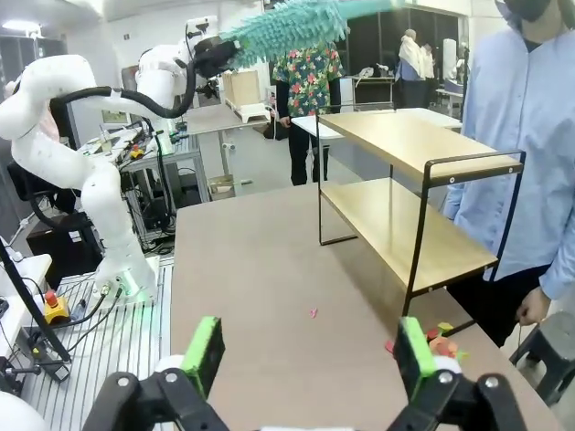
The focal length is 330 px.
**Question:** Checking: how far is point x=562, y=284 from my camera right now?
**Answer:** about 52.7 centimetres

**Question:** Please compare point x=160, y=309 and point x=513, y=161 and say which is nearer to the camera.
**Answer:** point x=513, y=161

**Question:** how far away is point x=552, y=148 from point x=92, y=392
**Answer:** about 114.6 centimetres

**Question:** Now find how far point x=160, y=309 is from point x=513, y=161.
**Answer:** about 92.6 centimetres

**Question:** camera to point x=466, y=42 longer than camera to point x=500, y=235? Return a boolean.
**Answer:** true

